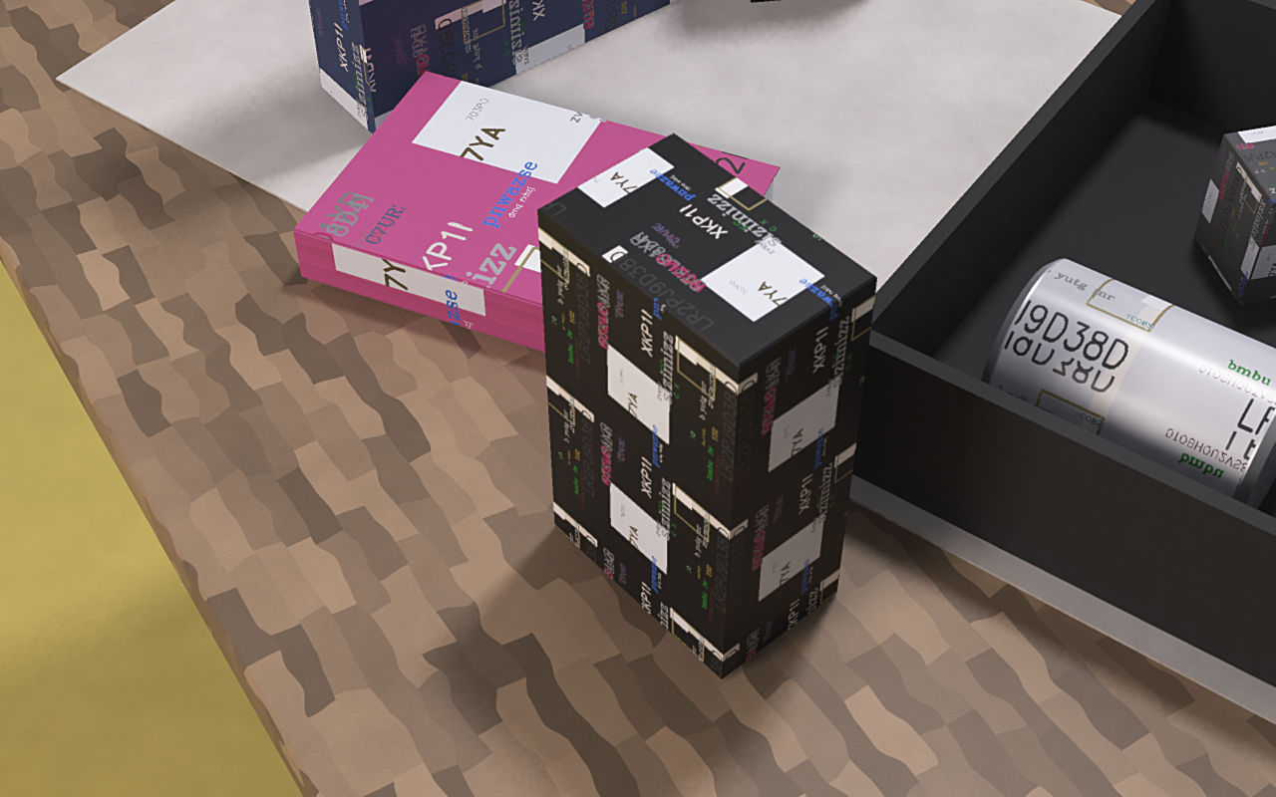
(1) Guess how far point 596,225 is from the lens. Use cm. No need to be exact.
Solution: It's about 60 cm away.
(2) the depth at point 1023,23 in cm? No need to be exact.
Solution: About 96 cm.
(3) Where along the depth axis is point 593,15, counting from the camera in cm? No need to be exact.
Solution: Depth: 94 cm.
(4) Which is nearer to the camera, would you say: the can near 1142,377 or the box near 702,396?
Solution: The box, by the look of it.
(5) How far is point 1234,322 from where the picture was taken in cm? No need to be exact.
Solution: Roughly 80 cm from the viewpoint.
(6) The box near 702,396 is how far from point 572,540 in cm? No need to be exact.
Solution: Close to 16 cm.
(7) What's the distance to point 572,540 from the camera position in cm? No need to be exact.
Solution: 72 cm.
